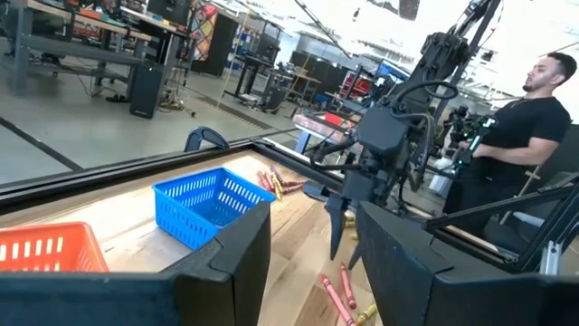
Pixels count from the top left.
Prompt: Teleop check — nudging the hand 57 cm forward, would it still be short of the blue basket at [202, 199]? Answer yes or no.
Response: No

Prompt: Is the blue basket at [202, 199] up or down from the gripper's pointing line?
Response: Down

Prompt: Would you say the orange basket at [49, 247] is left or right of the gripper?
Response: Left

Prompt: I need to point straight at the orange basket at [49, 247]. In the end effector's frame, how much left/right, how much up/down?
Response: 0.216 m to the left / 0.094 m down

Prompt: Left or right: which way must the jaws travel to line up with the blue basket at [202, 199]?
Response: Left

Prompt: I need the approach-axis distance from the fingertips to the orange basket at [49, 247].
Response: Approximately 0.110 m

